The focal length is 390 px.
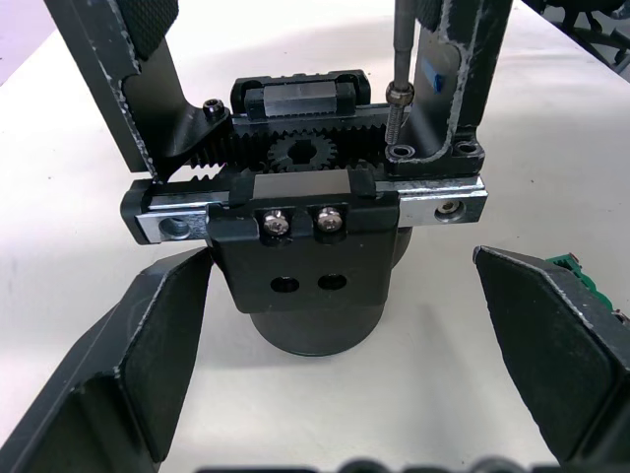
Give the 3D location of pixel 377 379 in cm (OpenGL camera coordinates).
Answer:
(1.8, -4.2, -11.0)

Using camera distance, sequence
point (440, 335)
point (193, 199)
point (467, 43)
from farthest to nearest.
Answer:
point (440, 335)
point (193, 199)
point (467, 43)

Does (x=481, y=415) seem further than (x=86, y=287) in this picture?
No

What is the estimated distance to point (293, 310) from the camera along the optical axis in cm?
9.0

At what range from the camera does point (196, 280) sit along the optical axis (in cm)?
9.2

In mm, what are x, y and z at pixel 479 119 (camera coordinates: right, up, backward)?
(31, 22, -72)

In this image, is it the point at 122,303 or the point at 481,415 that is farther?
the point at 481,415

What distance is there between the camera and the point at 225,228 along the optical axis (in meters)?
0.073

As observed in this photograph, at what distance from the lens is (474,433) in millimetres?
98

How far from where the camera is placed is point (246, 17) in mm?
315

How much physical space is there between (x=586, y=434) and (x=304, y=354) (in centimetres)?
7.1

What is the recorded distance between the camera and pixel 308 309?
0.295 feet

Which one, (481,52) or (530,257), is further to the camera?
(530,257)

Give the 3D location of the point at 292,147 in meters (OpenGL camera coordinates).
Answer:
(-0.005, 0.021, -0.092)

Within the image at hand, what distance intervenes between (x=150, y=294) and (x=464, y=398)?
0.086 m

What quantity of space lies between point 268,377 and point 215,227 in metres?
0.059

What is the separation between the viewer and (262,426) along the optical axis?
0.339 feet

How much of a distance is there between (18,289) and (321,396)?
117mm

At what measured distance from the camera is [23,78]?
26.3 cm

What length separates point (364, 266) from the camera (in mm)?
80

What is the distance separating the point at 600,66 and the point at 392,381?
0.240 meters

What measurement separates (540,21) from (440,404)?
303mm

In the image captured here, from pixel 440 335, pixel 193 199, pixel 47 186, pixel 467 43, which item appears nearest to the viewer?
pixel 467 43
